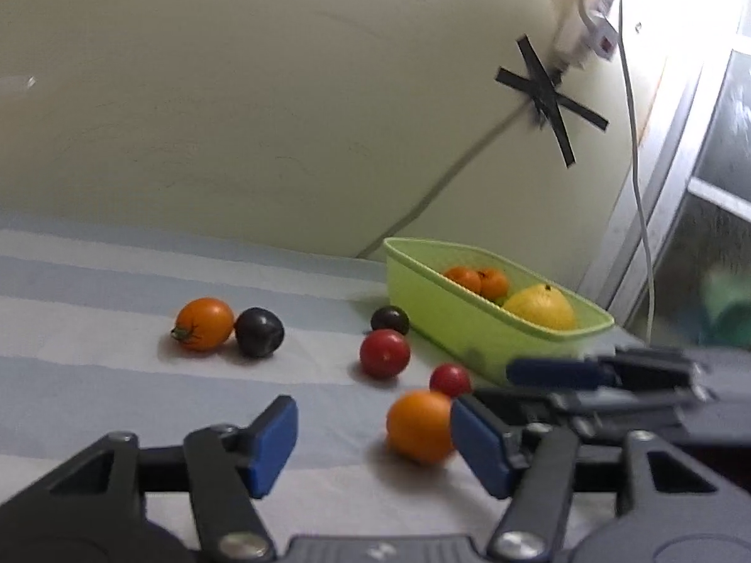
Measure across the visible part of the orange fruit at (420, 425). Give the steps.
True size: about 3.4 cm
Edges: (420, 389), (420, 463)
Apparent size = 463 - 389 = 74 px
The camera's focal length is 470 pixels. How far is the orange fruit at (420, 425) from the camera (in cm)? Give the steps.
Distance from the camera = focal length * true size / apparent size = 470 * 3.4 / 74 = 21.6 cm
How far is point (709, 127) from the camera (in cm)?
59.2
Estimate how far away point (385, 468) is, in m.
0.201
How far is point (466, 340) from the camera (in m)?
0.321
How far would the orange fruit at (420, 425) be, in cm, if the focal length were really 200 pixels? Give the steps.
Distance from the camera = focal length * true size / apparent size = 200 * 3.4 / 74 = 9.2 cm
